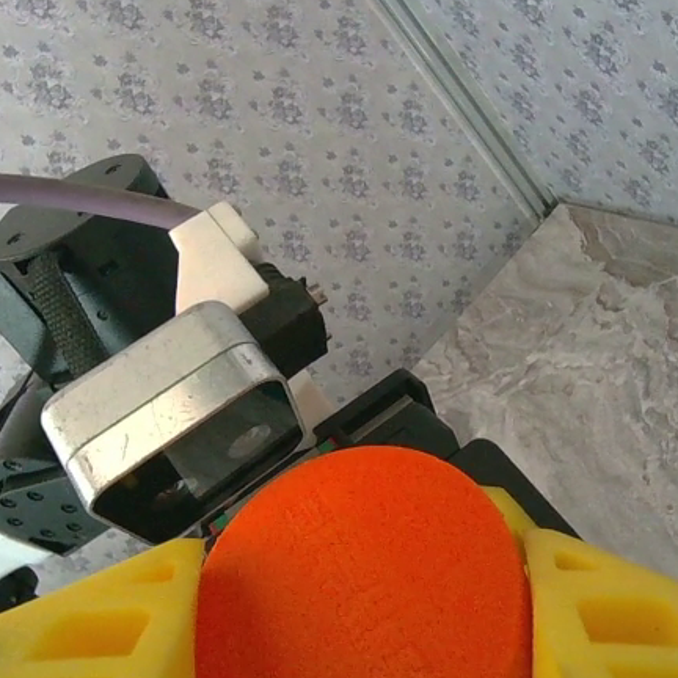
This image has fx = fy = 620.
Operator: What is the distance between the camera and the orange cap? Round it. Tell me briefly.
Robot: 0.08 m or so.
